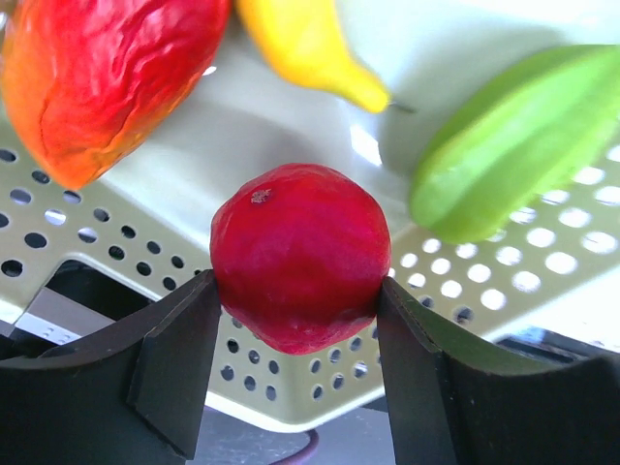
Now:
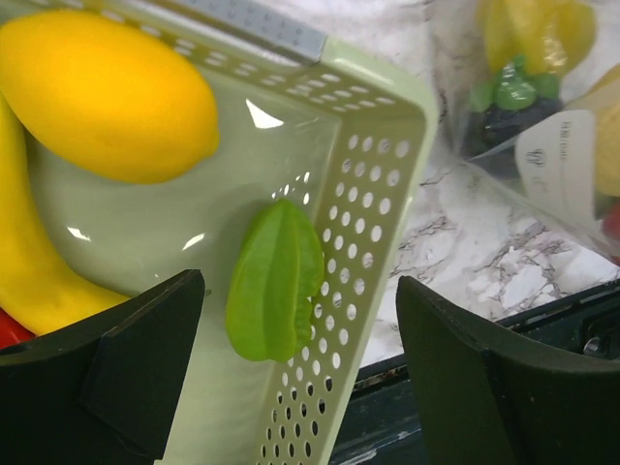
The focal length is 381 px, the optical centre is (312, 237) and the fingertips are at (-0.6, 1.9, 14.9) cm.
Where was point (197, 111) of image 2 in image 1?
out of view
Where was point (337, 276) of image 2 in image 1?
[592, 191]
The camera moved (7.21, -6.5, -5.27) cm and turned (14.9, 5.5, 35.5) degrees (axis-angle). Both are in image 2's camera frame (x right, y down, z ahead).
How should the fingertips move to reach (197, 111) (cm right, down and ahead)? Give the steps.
Same point in image 1: out of view, so can't triangulate
Depth by eye ≈ 15.7 cm
Right of the camera = (x - centre x) × depth / focal length = (197 - 312) × 15.7 / 381 = -4.7 cm
Down from the camera = (y - centre y) × depth / focal length = (111 - 237) × 15.7 / 381 = -5.2 cm
Offset = (right, down, depth) - fingertips = (-4.7, -5.2, 15.7) - (-0.6, 1.9, 14.9) = (-4.1, -7.1, 0.8) cm
Between the fingers? no
